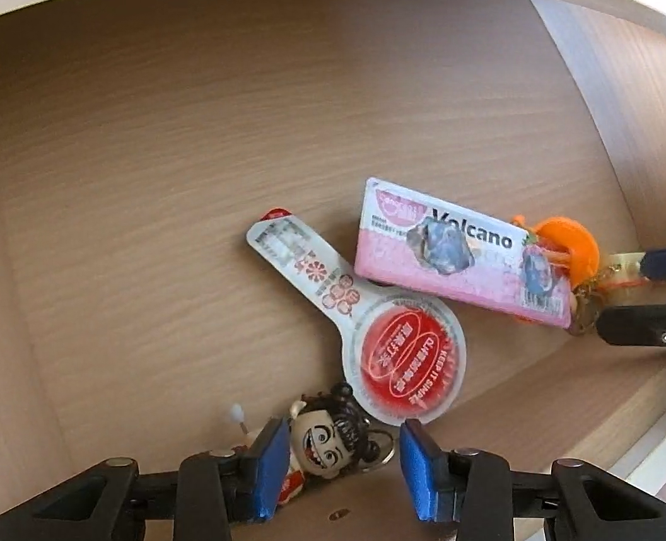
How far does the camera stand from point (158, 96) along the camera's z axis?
19.1 cm

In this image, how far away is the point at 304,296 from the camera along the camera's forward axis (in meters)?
0.20

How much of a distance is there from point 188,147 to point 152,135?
0.056 feet

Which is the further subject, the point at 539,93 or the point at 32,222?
the point at 539,93

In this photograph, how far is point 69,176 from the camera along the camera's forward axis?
6.71 inches

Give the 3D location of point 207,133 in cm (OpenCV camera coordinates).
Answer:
(-5.5, -6.1, 19.6)

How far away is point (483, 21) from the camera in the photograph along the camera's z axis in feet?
0.92

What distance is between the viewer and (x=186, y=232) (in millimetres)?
185

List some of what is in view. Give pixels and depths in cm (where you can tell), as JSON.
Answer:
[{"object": "red lid", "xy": [407, 360], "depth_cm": 18.7}, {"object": "yellow charm keychain", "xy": [619, 275]}, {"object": "cartoon-figure keychain", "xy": [327, 441], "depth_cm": 17.3}, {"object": "orange ring toy", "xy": [563, 241]}]

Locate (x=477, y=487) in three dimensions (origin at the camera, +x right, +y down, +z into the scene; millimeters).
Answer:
(28, 42, 81)

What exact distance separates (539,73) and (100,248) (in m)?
0.29

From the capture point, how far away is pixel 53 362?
0.16 meters

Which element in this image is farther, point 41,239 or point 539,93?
point 539,93

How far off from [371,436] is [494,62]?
0.796 ft

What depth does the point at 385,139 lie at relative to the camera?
0.23 meters

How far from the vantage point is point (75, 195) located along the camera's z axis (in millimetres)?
170

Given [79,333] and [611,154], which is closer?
[79,333]

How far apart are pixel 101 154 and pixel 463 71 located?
206 mm
